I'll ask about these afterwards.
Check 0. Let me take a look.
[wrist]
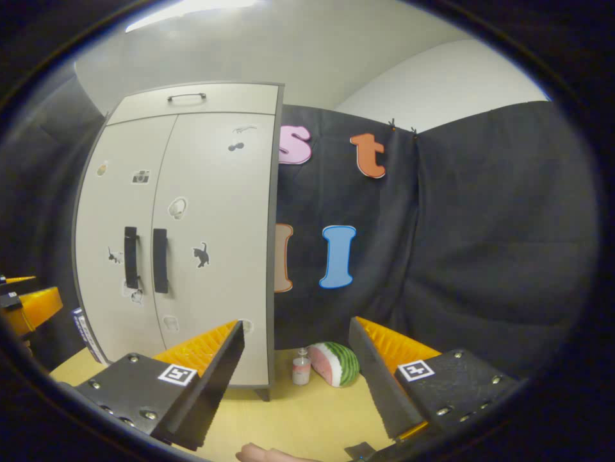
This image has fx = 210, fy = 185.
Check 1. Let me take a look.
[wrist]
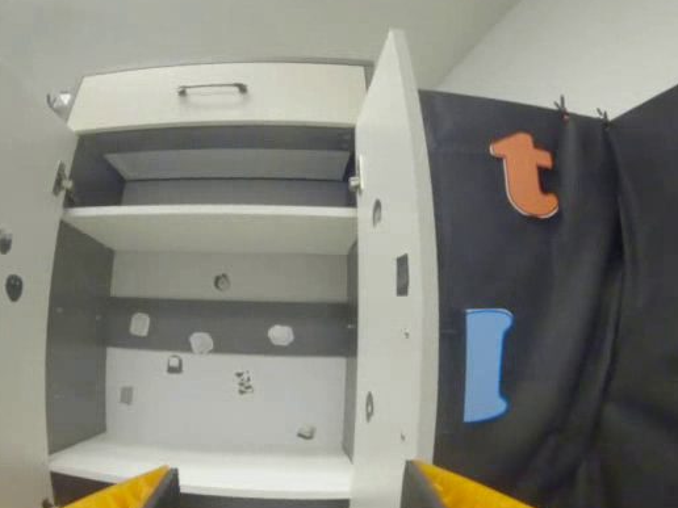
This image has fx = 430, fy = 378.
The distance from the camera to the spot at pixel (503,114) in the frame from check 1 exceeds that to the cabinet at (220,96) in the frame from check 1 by 0.502 meters.
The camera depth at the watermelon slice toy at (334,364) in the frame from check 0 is 0.599 meters.
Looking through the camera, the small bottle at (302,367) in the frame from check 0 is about 0.598 meters away.
